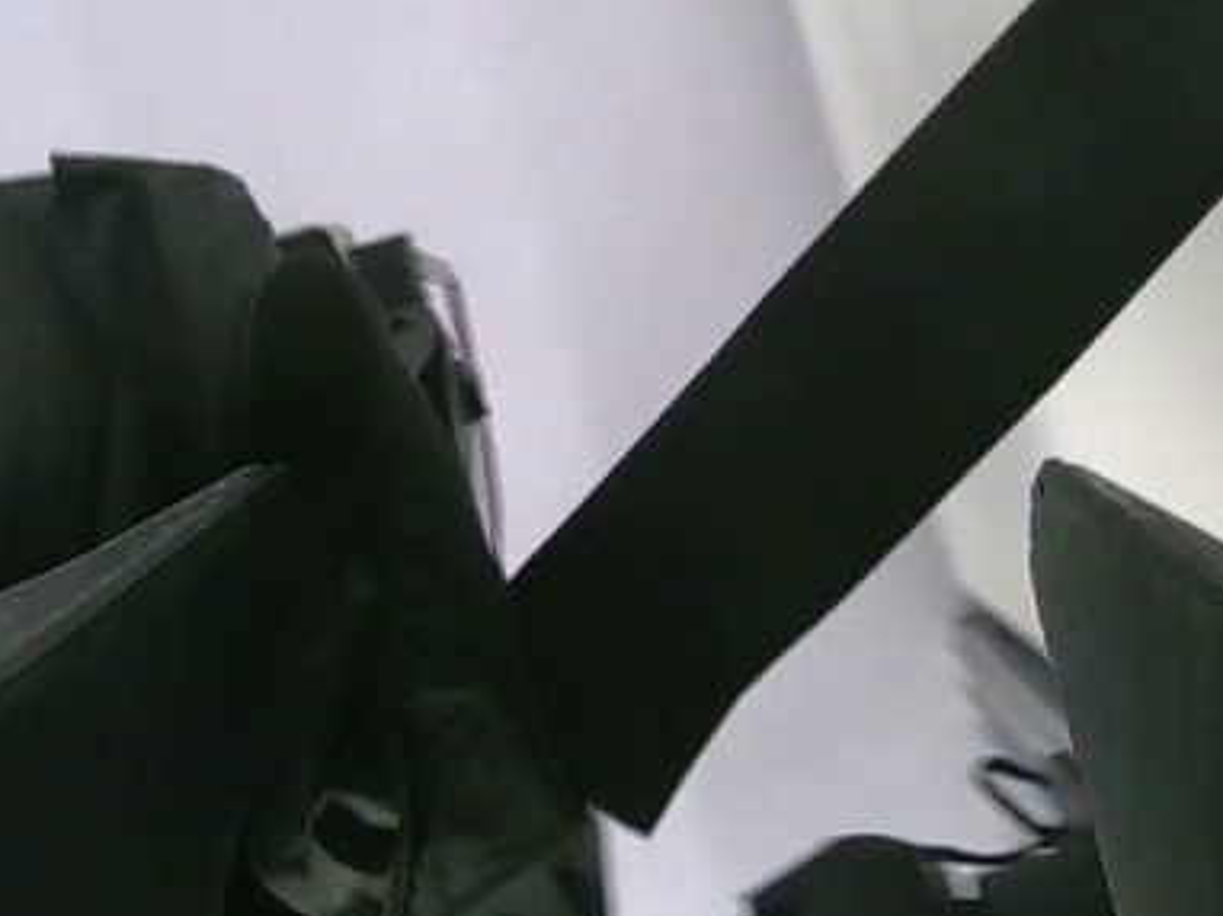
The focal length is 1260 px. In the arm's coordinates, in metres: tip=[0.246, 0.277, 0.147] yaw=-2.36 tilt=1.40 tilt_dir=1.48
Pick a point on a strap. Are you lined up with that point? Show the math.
Strap: at (1112, 116)
Spot straight below the gripper: (663, 493)
Error right in the image ≈ -0.030 m, after correcting for the viewing angle (in raw pixels, the point is right of the landing spot)
Error up in the image ≈ 0.009 m
Image right, in the arm's axes = (cos(yaw), sin(yaw)) = (cos(-2.36), sin(-2.36)) = (-0.710, -0.704)
Image up, in the arm's axes = (-sin(yaw), cos(yaw)) = (0.704, -0.710)
Move = error right * image right + error up * image up = -0.030 * (-0.710, -0.704) + 0.009 * (0.704, -0.710) = (0.028, 0.015) m
Target = tip + move = (0.246, 0.277) + (0.028, 0.015) = (0.274, 0.292) m
Distance to move = sqrt(0.028^2 + 0.015^2) = 0.032 m
Lined up (within 0.02 m)? 0.032 >= 0.02, so no
